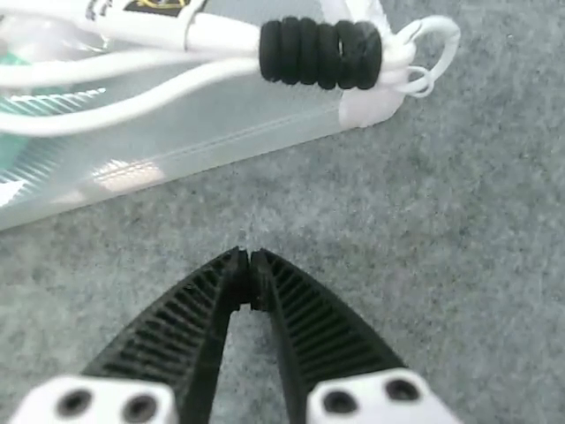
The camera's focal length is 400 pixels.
In terms of depth, which comes first from the camera: the spot at pixel (444, 223) or the spot at pixel (261, 297)?
spot at pixel (261, 297)
In terms of depth, which comes first from the camera: the spot at pixel (209, 48) or the spot at pixel (505, 79)?
spot at pixel (209, 48)
How far from the camera would you say the spot at pixel (131, 93) is (metres)? Roughly is fine. Just the number.
0.14
Estimate depth: the spot at pixel (469, 38). [metres] Roughly is fine. Just the number.
0.15
Estimate the real-world distance between the spot at pixel (209, 48) and the spot at pixel (505, 79). [metres] Roughly is fine. Just the number.
0.11
Looking at this photo, what's the depth of the spot at pixel (348, 274) (metres)? Roughly is fine. Just the number.
0.14
Measure the spot at pixel (444, 223) to the spot at pixel (469, 38), straight line. [metres] Roughly is fine. Just the number.
0.07
